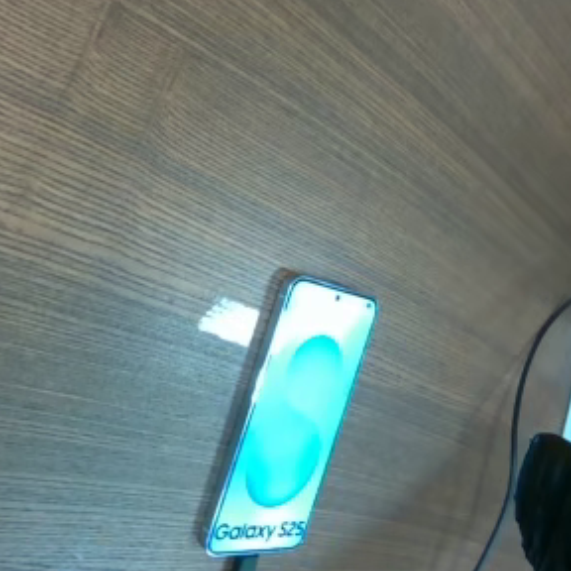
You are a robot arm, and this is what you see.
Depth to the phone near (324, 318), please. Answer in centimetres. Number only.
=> 33.1
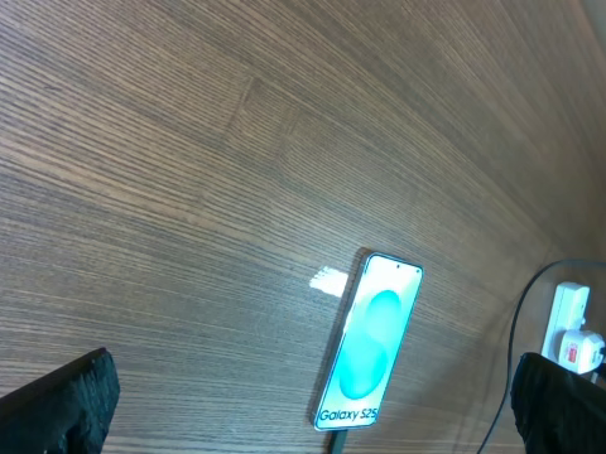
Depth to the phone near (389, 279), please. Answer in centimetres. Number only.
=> 33.1
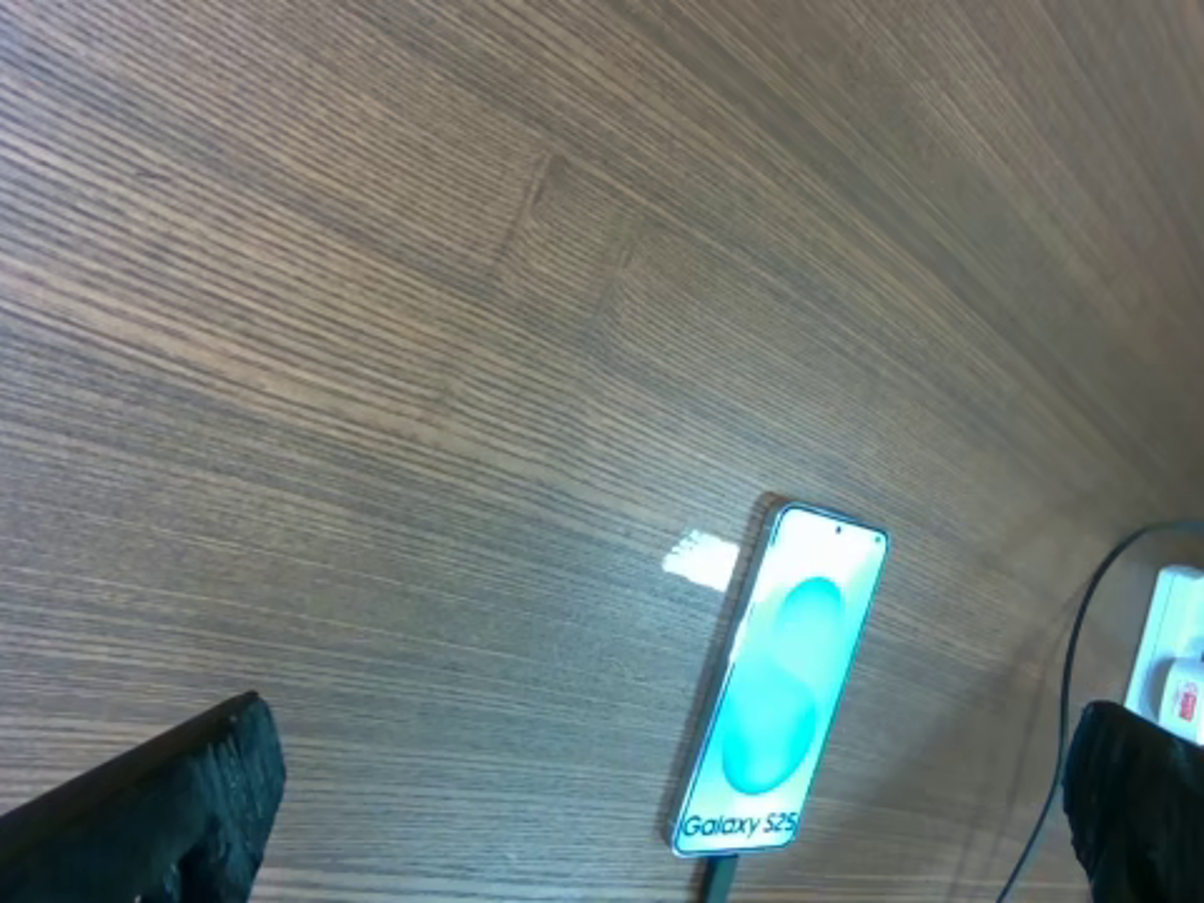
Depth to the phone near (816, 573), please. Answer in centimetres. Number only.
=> 33.1
